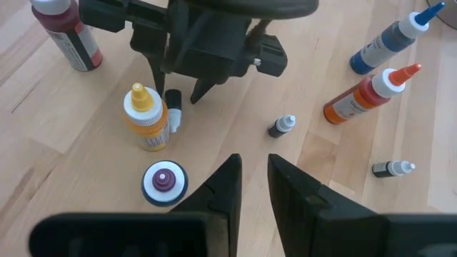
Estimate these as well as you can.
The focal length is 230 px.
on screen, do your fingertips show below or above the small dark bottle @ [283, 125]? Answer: Below.
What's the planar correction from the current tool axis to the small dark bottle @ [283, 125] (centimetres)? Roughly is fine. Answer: Right by 5 centimetres, down by 3 centimetres.
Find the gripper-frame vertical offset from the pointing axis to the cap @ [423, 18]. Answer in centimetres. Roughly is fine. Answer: Up by 8 centimetres.
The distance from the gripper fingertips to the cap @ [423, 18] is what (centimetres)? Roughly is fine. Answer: 30 centimetres.
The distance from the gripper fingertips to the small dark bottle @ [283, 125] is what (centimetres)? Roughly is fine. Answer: 16 centimetres.
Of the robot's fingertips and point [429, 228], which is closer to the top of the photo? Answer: The robot's fingertips.
